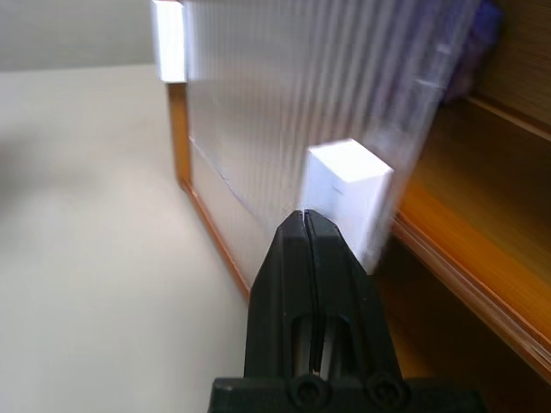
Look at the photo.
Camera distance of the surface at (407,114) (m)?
About 0.103 meters
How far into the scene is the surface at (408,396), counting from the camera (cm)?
About 5.9 centimeters
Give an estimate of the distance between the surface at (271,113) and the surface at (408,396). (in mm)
About 111 millimeters
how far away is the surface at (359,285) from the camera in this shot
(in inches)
About 2.9 inches
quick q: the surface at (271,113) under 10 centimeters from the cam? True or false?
False
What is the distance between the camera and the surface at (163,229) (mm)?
About 321 millimeters
